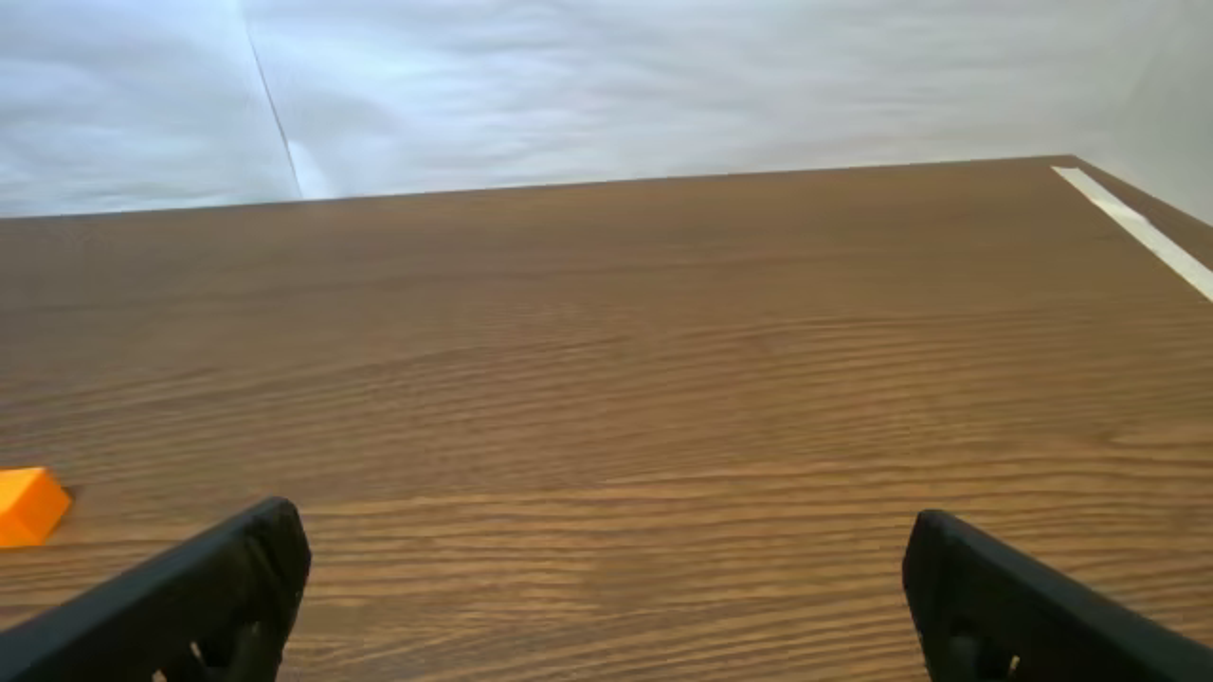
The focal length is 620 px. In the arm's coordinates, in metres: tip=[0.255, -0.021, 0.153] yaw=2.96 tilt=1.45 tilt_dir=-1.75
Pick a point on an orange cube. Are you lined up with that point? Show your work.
Orange cube: at (35, 501)
Going straight down, the gripper lands: below the picture
Error right in the picture ≈ -0.277 m
Error up in the picture ≈ 0.131 m
Picture right, in the arm's axes = (cos(yaw), sin(yaw)) = (cos(2.96), sin(2.96)) = (-0.984, 0.181)
Picture up, in the arm's axes = (-sin(yaw), cos(yaw)) = (-0.181, -0.984)
Move = error right × picture right + error up × picture up = -0.277 × (-0.984, 0.181) + 0.131 × (-0.181, -0.984) = (0.249, -0.179) m
Target = tip + move = (0.255, -0.021) + (0.249, -0.179) = (0.504, -0.200) m
Distance to move = √(0.249² + (-0.179)²) = 0.307 m
Lined up (within 0.02 m)? 0.307 ≥ 0.02, so no
